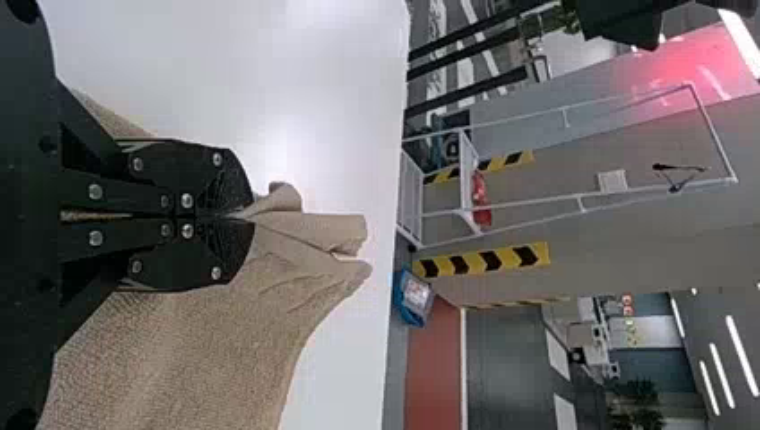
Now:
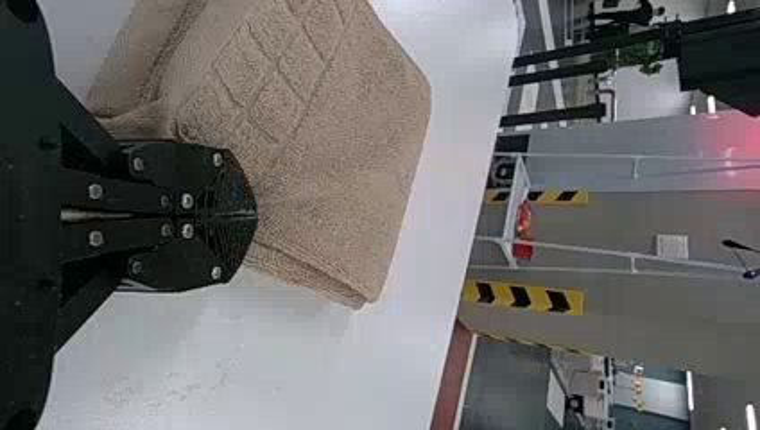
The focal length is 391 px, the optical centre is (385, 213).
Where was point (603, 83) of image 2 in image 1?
[534, 50]
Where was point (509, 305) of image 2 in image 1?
[483, 271]
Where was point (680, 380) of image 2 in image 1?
[668, 312]
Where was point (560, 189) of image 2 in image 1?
[505, 153]
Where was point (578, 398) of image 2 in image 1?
[578, 350]
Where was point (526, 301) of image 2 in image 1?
[497, 263]
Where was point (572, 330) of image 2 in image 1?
[547, 280]
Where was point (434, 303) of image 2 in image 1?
[367, 245]
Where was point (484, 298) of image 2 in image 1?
[460, 270]
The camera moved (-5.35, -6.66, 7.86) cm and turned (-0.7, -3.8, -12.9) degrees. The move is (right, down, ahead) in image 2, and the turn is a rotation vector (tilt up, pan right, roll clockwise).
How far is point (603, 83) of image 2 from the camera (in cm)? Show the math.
In image 1: (534, 50)
Lens distortion: small
With the camera's turn undone = (534, 50) rotated by (0.7, 3.8, 12.9) degrees = (600, 81)
Parallax in x = 600 - 603 = -3 px, too small to triangulate
Estimated depth ~ 947.2 cm
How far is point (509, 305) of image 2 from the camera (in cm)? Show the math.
In image 1: (483, 271)
Lens distortion: small
With the camera's turn undone = (483, 271) rotated by (0.7, 3.8, 12.9) degrees = (495, 291)
Parallax in x = 495 - 509 = -14 px
Pixels from centre = 495 - 385 = 110 px
Depth = (focal length * move right - pixels from centre * move ahead) / parallax = (391 * (-5.35) - 110 * 7.86) / (-14) = (-2091.85 - 864.6) / (-14) = -2956.45 / (-14) = 211.2 cm
